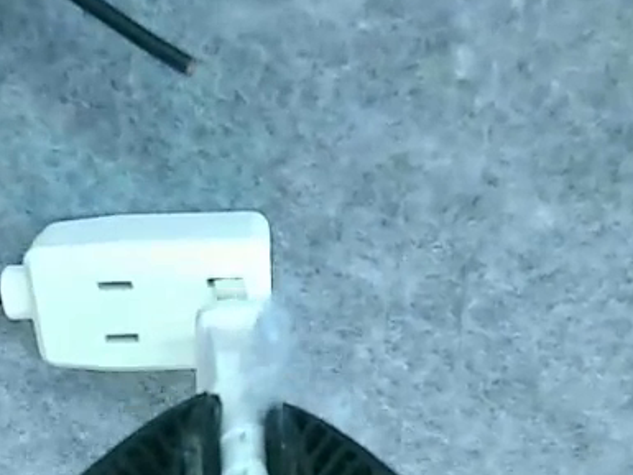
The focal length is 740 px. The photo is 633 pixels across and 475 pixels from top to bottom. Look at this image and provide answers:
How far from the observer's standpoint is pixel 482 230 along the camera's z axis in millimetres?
160

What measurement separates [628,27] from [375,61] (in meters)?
0.048

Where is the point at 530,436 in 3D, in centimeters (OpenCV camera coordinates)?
(5.3, 4.9, 18.3)

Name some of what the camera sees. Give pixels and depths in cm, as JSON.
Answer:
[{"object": "white outlet block", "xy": [143, 288], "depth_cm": 14.6}, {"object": "grey carpet", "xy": [546, 140], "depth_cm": 15.3}, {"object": "white two-prong plug", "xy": [235, 362], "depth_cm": 13.0}]

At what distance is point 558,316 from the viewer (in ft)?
0.556

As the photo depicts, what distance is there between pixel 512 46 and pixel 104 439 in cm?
13.0

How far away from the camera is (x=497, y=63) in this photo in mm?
147

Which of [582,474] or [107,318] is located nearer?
[107,318]

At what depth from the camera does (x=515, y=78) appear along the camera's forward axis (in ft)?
0.486

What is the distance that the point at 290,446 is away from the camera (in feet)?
0.376

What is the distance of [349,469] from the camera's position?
10.8 cm

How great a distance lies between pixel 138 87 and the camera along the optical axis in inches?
5.73

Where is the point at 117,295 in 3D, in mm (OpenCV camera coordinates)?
(-40, 11, 147)

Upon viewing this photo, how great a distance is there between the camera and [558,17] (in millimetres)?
144

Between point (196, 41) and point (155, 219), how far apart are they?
0.120ft

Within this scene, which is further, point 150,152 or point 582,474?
point 582,474

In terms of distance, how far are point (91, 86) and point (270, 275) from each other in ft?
0.166
